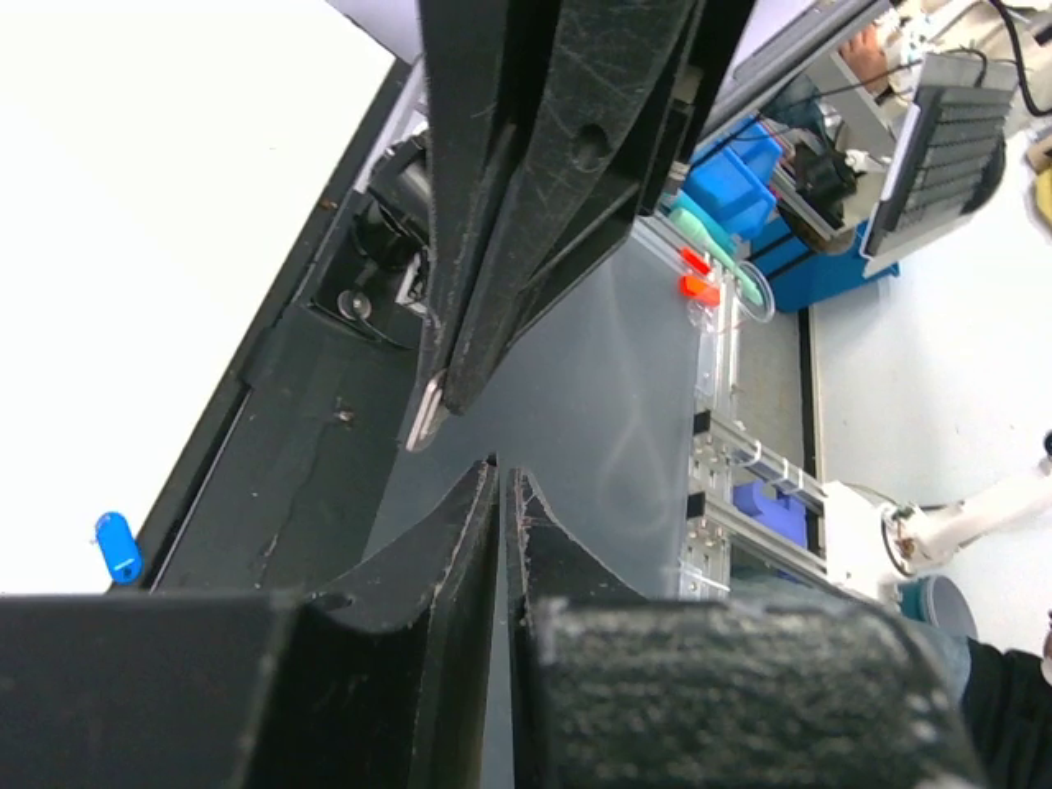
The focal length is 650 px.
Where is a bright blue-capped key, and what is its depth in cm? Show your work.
Position in the image: (122, 554)
Opposite edges: (105, 515), (132, 580)
Size in pixels = sqrt((132 - 105)**2 + (580 - 515)**2) = 70 px
Real size ~ 4.7 cm
Depth = focal length * real size / size in pixels = 650 * 4.7 / 70 = 43.6 cm
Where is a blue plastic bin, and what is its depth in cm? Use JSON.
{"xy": [725, 184], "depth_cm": 101.6}
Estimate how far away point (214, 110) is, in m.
0.568
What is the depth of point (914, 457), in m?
2.224
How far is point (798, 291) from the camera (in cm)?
266.4
